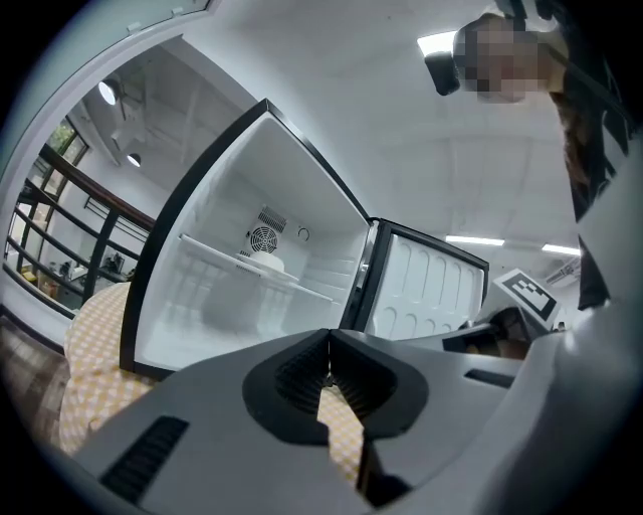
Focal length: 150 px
Input: Quick one: the spot at pixel (342, 230) nearer the lens than the spot at pixel (397, 317)?
Output: no
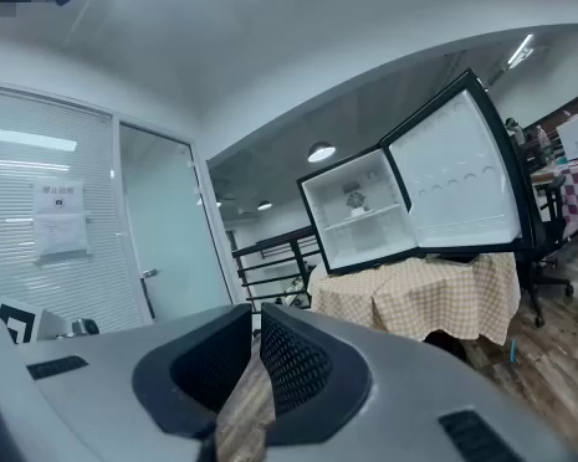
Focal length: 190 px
Input: Quick one: the spot at pixel (236, 149) nearer the lens than the spot at pixel (116, 195)?
Output: no
